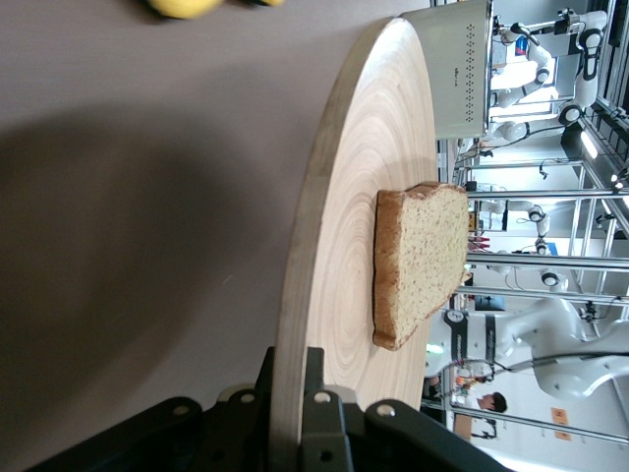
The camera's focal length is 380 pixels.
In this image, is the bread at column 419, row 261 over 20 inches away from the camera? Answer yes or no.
no
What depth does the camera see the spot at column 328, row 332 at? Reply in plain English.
7.9 inches, roughly.
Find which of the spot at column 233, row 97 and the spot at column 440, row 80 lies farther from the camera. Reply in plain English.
Farther: the spot at column 440, row 80
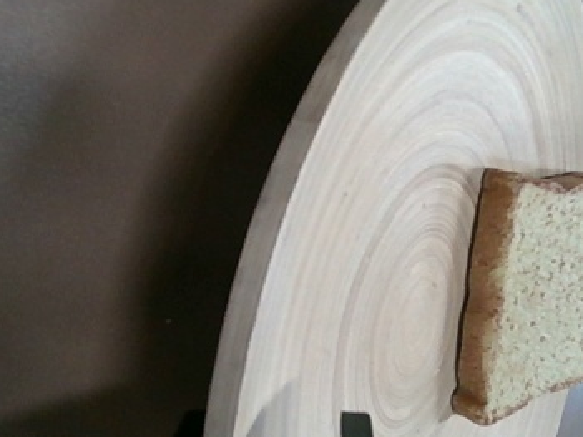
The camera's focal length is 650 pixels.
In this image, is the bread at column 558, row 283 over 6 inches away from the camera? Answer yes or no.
yes
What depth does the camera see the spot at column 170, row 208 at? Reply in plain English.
6.6 inches, roughly.
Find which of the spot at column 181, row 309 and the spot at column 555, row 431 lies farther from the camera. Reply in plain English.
Farther: the spot at column 555, row 431
